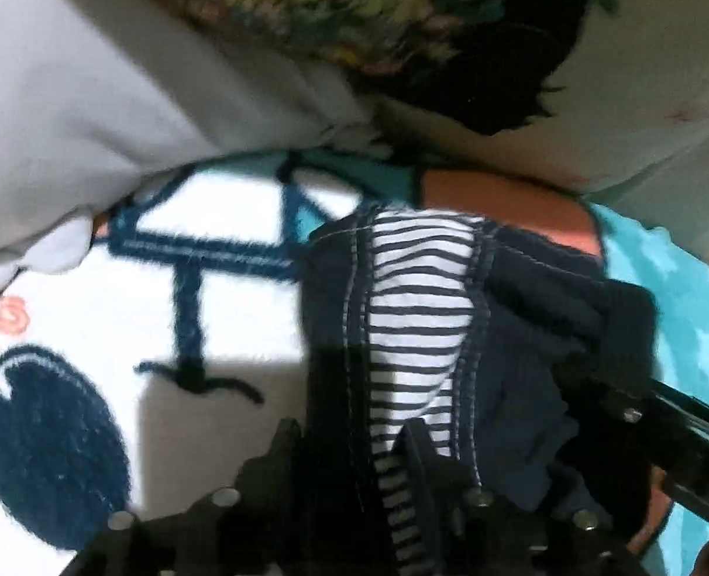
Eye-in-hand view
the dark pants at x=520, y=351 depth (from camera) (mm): 117
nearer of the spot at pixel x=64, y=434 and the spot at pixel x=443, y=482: spot at pixel x=443, y=482
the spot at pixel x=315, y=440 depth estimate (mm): 105
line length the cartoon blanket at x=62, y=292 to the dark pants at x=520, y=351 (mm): 206
